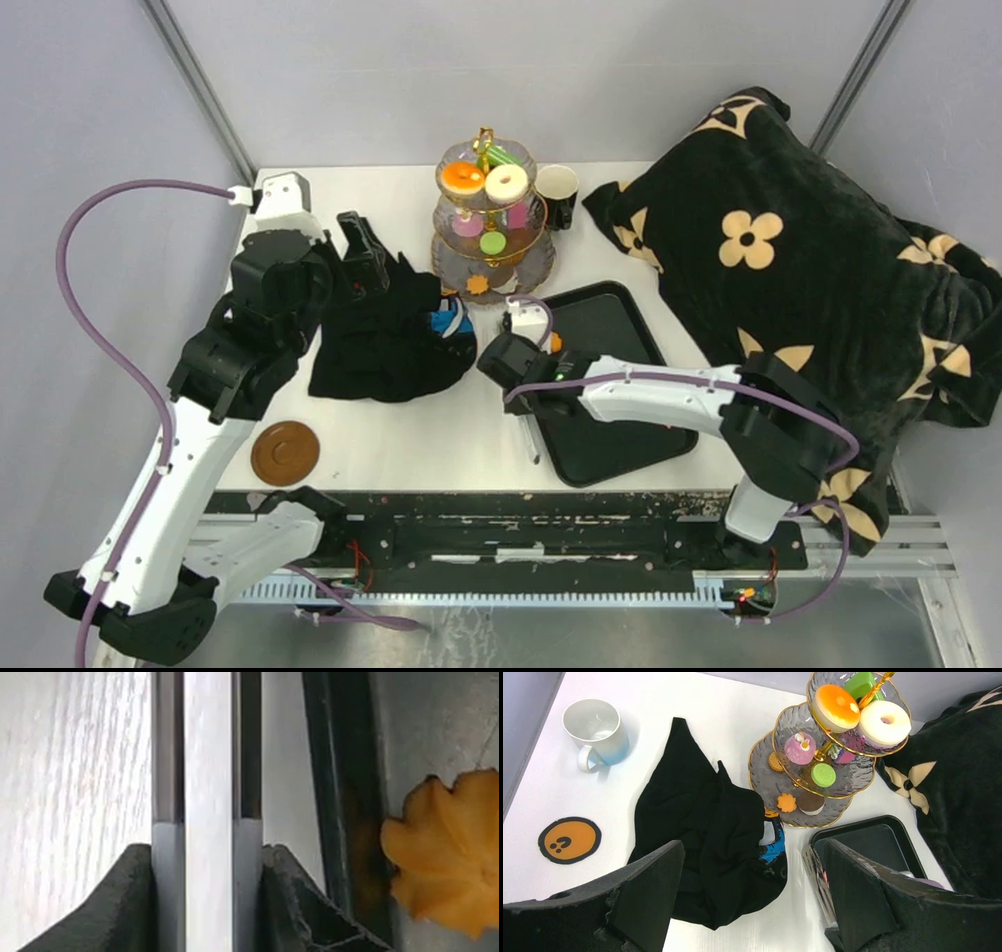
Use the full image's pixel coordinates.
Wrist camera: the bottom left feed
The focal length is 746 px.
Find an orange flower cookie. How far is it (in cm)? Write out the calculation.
Pixel: (474, 849)
Edge pixels: (457, 775), (491, 928)
Apparent size = sqrt((491 - 457)^2 + (928 - 775)^2) = 157 px
Actual size: about 4.0 cm
Depth = focal length * actual size / apparent size = 746 * 4.0 / 157 = 19.0 cm
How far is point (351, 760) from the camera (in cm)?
17.8
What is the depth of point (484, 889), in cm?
18.2
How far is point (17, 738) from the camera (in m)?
0.200
